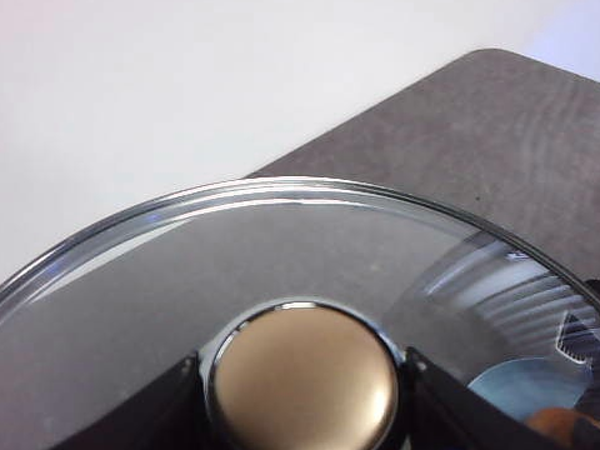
> Please report the distance between the lens and the spot at (565, 406).
18 centimetres
> So how far away from us is the spot at (428, 274) in this picture?
21 centimetres
> how far between the spot at (218, 376) and the spot at (428, 274)
12 centimetres
> Which of these is closer to the viewer: the spot at (323, 53) or the spot at (218, 376)?
The spot at (218, 376)
> The spot at (66, 298) is less than 50 centimetres from camera, true? Write 1 for yes and 0 for no.
1
